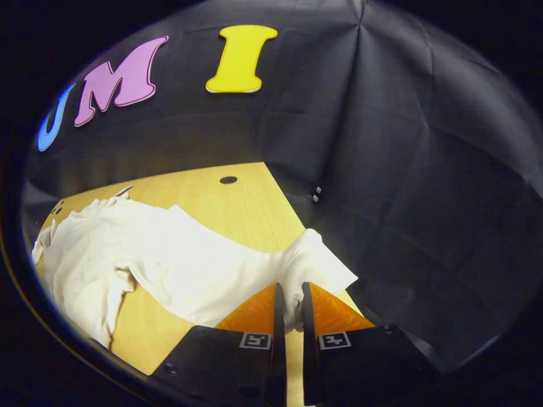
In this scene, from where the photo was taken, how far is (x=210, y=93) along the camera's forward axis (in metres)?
0.442

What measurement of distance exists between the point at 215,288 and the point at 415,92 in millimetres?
629

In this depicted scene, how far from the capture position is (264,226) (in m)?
0.354

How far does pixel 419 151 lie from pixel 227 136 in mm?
584

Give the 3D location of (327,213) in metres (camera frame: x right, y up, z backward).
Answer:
(0.203, -0.041, -0.633)

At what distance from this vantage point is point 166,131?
49.2 cm

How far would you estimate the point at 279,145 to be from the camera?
64.2 cm

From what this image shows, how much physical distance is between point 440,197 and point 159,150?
33.42 inches

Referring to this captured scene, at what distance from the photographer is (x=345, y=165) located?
53.5 centimetres

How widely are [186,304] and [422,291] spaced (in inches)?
21.96

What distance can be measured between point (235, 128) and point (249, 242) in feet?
1.484

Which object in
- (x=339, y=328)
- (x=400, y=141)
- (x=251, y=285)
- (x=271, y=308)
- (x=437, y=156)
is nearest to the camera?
(x=339, y=328)

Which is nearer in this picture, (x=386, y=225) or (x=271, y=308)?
(x=271, y=308)

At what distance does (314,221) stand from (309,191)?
143 millimetres

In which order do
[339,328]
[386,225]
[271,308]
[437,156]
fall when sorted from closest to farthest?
[339,328]
[271,308]
[437,156]
[386,225]

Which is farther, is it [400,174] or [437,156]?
[400,174]

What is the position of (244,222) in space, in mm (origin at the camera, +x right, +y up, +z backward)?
(-56, -44, -367)

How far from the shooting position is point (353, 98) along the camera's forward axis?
1.474 feet

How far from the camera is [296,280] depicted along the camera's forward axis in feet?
0.454

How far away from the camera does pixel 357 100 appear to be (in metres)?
0.434

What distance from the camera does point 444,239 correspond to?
0.270m

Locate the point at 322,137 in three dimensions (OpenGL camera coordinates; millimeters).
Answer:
(179, 278, -603)

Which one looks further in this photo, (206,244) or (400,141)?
(400,141)
